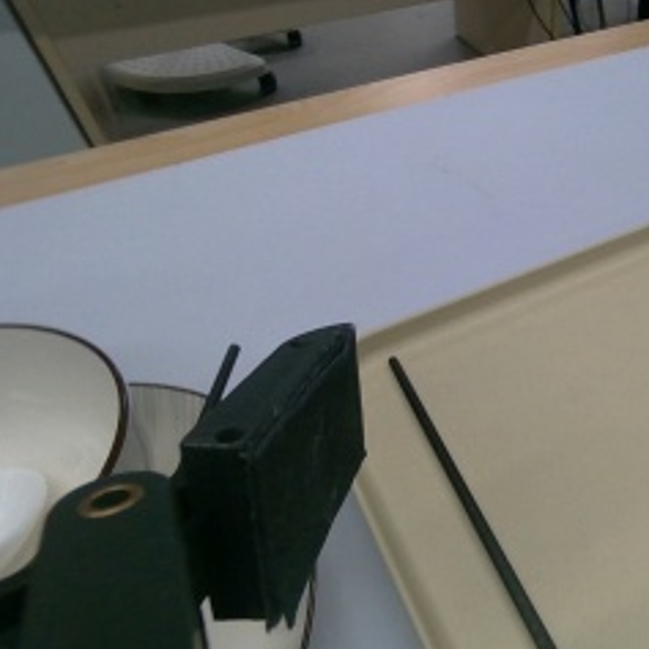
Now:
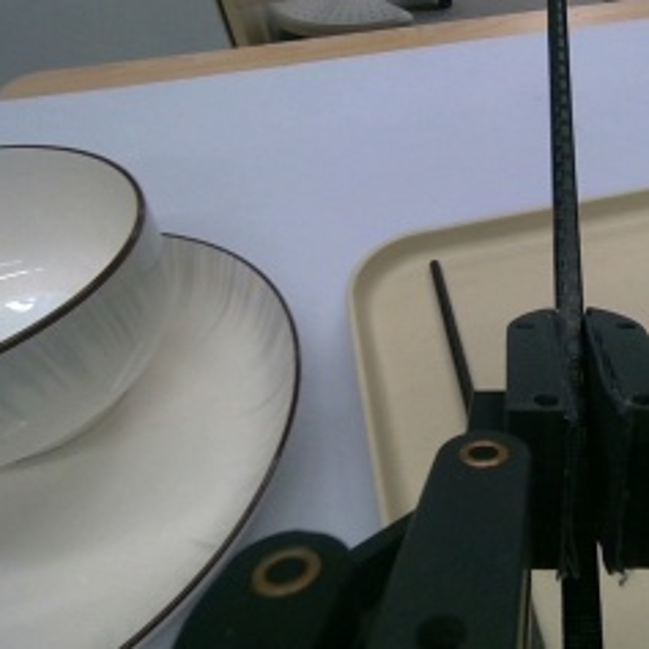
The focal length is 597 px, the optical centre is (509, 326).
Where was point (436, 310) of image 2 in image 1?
[407, 407]
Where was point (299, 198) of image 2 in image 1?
[236, 310]
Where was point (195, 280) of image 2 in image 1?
[162, 426]
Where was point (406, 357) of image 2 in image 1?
[392, 460]
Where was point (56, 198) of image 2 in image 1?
[2, 377]
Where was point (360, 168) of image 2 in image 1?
[289, 268]
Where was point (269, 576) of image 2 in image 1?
on the gripper
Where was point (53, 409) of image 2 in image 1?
hidden
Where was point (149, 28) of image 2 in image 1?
out of view
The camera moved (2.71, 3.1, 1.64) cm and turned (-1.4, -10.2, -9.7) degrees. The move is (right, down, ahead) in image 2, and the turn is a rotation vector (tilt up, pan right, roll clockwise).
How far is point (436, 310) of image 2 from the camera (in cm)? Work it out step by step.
Match in image 1: (407, 407)
Lens distortion: small
With the camera's turn undone = (407, 407) rotated by (1.4, 10.2, 9.7) degrees = (503, 382)
Parallax in y = 382 - 310 = 72 px
Pixels from centre = 382 - 326 = 56 px
Depth = (focal length * move down - pixels from centre * move ahead) / parallax = (597 * 3.1 - 56 * 1.64) / 72 = (1850.7 - 91.84) / 72 = 1758.86 / 72 = 24.4 cm
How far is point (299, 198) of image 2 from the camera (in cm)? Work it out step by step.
Match in image 1: (236, 310)
Lens distortion: small
With the camera's turn undone = (236, 310) rotated by (1.4, 10.2, 9.7) degrees = (362, 262)
Parallax in y = 262 - 198 = 64 px
Pixels from centre = 262 - 326 = -64 px
Depth = (focal length * move down - pixels from centre * move ahead) / parallax = (597 * 3.1 - (-64) * 1.64) / 64 = (1850.7 - (-104.96)) / 64 = 1955.66 / 64 = 30.6 cm
